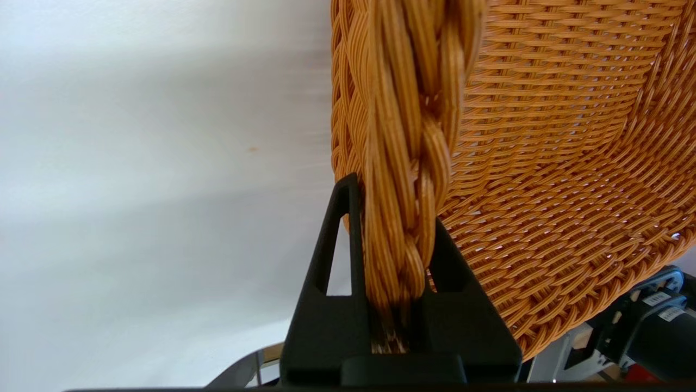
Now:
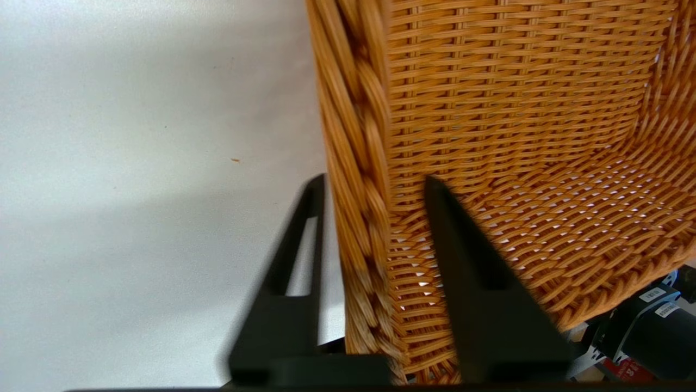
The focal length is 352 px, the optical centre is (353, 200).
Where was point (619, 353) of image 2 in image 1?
[624, 358]
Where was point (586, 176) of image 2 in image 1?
[575, 179]
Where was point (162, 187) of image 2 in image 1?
[190, 180]
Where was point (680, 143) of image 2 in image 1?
[662, 149]
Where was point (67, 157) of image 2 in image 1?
[113, 152]
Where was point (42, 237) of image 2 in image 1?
[89, 222]
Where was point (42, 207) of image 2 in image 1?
[90, 195]
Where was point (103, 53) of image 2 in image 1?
[146, 64]
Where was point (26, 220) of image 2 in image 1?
[77, 206]
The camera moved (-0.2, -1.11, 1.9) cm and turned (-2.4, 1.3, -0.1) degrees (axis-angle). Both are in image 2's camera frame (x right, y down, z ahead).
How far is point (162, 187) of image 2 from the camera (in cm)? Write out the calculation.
In image 1: (190, 180)
Lens distortion: small
Corrected for the turn = (190, 180) rotated by (2.4, -1.3, 0.1) degrees = (180, 165)
Disparity in y = 165 − 187 = -22 px
Pixels from centre = 165 − 200 = -35 px
Depth = (focal length × move down − pixels from centre × move ahead) / disparity = (352 × (-1.11) − (-35) × 1.9) / (-22) = (-390.72 − (-66.5)) / (-22) = -324.22 / (-22) = 14.7 cm
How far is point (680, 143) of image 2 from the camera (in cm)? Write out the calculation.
In image 1: (662, 149)
Lens distortion: small
Corrected for the turn = (662, 149) rotated by (2.4, -1.3, 0.1) degrees = (650, 136)
Disparity in x = 650 − 680 = -30 px
Pixels from centre = 650 − 353 = 297 px
Depth = (focal length × move right − pixels from centre × move ahead) / disparity = (352 × (-0.2) − 297 × 1.9) / (-30) = (-70.4 − 564.3) / (-30) = -634.7 / (-30) = 21.2 cm
